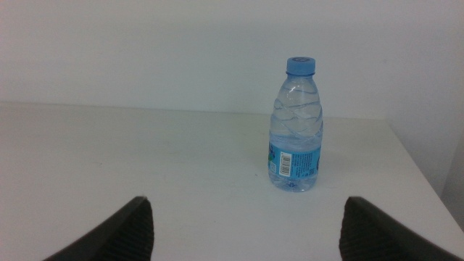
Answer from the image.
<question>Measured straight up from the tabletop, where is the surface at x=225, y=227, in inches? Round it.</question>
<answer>about 0 inches</answer>
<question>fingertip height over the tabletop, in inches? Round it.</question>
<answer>about 6 inches</answer>
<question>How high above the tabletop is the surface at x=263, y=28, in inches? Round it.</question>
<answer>about 7 inches</answer>
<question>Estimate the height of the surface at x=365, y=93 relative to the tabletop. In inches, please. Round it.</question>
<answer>about 2 inches</answer>
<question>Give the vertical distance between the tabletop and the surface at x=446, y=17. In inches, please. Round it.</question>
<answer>about 7 inches</answer>
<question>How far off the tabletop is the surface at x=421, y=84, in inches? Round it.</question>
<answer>about 3 inches</answer>
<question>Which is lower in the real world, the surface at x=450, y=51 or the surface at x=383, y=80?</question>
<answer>the surface at x=383, y=80</answer>
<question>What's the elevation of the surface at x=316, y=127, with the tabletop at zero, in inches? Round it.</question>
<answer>about 3 inches</answer>
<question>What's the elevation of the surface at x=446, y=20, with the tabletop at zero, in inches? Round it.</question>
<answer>about 7 inches</answer>
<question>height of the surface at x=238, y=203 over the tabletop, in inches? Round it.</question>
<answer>about 0 inches</answer>
